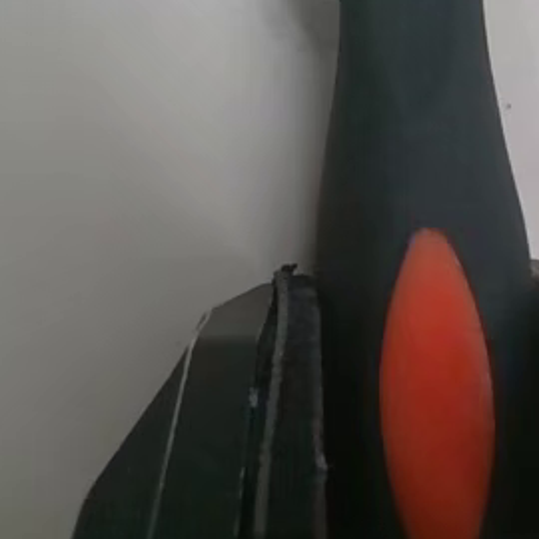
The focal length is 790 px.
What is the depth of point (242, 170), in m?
0.10
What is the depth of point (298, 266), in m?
0.10
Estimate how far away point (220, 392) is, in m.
0.07
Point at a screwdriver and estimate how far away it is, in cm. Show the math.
Position in the image: (424, 276)
Endpoints: (319, 216), (520, 206)
Size in pixels = √((520 − 319)² + (216 − 206)²) = 201 px
Actual size ≈ 2.1 cm
Distance from the camera = focal length × actual size / size in pixels = 790 × 2.1 / 201 = 8.3 cm
